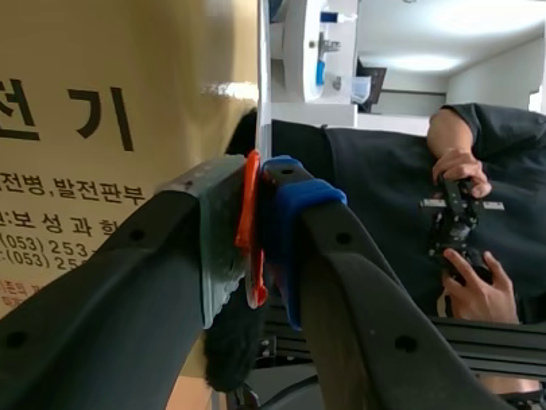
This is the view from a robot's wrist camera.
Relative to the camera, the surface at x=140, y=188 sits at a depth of 0.162 m.
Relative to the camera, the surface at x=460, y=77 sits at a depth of 2.707 m.
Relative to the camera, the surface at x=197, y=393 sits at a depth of 0.642 m.
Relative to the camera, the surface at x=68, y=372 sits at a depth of 0.066 m.
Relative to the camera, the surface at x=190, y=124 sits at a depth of 0.149 m.
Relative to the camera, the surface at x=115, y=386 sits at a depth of 0.076 m.
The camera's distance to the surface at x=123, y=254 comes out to 0.084 m.
